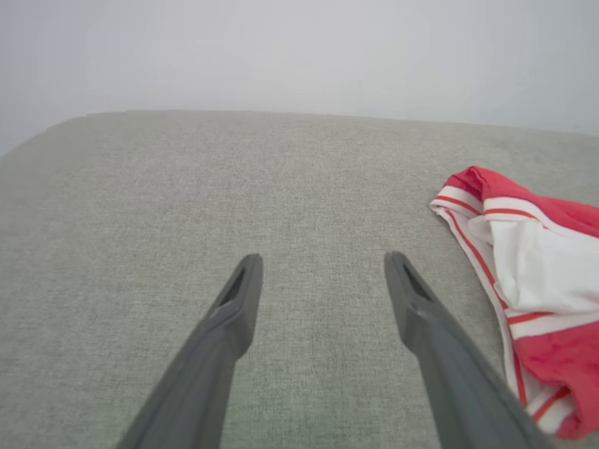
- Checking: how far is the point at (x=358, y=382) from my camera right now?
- I'd say 0.153 metres.
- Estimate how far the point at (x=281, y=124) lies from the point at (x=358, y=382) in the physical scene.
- Approximately 0.299 metres.
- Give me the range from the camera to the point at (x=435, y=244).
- Maybe 0.211 metres.
